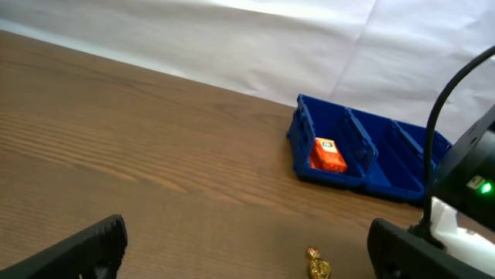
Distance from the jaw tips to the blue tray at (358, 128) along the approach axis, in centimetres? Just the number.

32.1

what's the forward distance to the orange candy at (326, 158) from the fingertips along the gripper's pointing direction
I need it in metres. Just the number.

0.269

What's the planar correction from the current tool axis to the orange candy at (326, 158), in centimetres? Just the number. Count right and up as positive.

+11.1, -12.3

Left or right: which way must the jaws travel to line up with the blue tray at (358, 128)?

right

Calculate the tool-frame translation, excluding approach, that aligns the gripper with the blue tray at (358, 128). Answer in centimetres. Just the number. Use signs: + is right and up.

+17.2, -9.4

